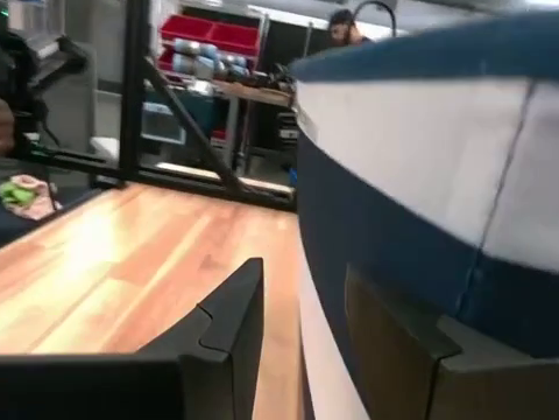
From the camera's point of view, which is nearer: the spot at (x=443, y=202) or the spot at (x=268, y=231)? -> spot at (x=443, y=202)
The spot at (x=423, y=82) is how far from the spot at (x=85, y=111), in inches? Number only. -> 54.6
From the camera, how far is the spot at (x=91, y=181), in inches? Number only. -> 25.5
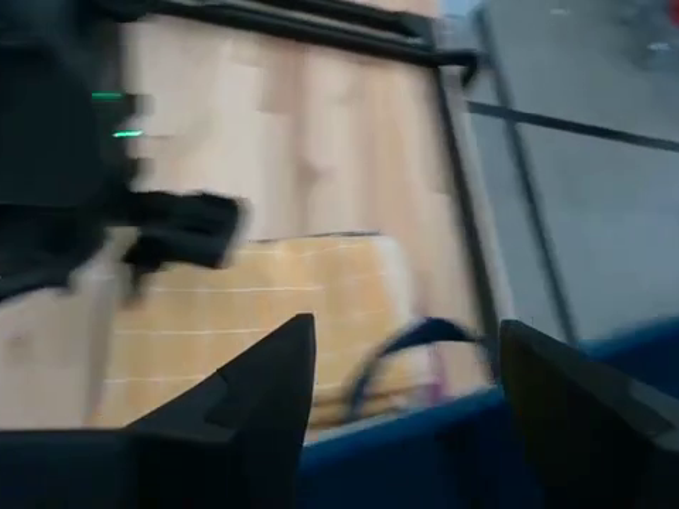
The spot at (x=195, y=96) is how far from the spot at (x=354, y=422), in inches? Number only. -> 14.3
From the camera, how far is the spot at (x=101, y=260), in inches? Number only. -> 15.5
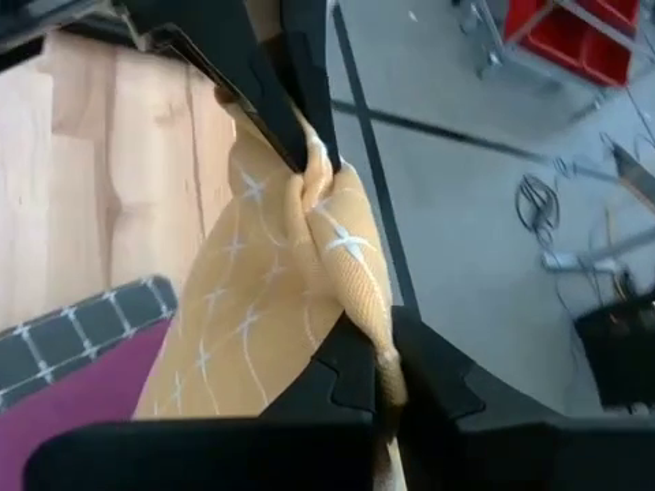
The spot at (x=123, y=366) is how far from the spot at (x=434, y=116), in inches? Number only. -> 94.9
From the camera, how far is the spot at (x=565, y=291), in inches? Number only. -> 99.4
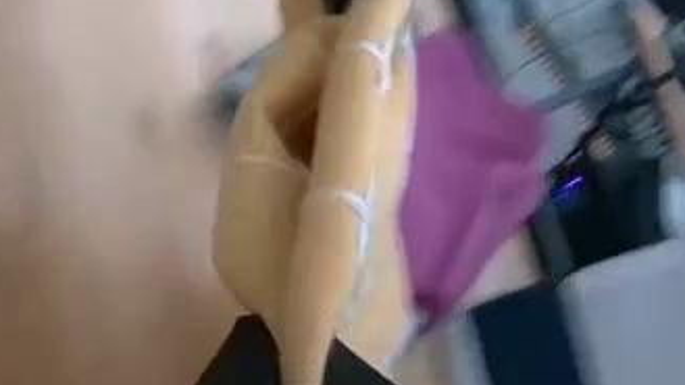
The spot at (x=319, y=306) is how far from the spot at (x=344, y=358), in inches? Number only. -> 0.3
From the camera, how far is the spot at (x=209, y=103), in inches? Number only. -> 13.1
